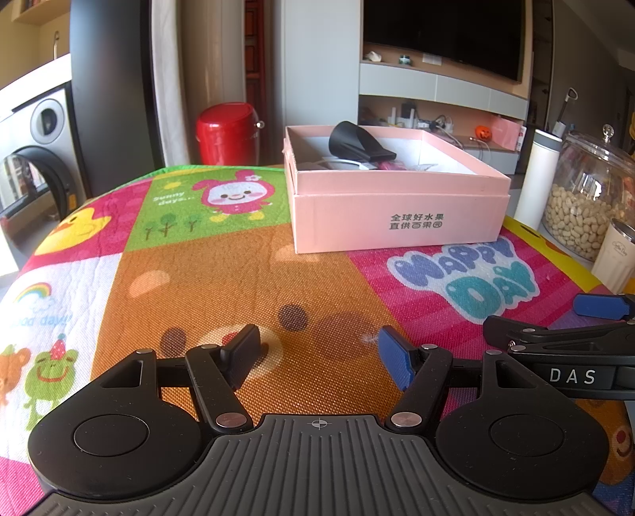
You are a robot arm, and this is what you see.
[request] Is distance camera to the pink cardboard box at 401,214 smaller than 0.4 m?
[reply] yes
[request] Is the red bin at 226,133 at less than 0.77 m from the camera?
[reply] no
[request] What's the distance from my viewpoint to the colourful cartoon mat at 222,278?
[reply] 0.215 m
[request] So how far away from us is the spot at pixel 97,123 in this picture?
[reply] 0.884 m
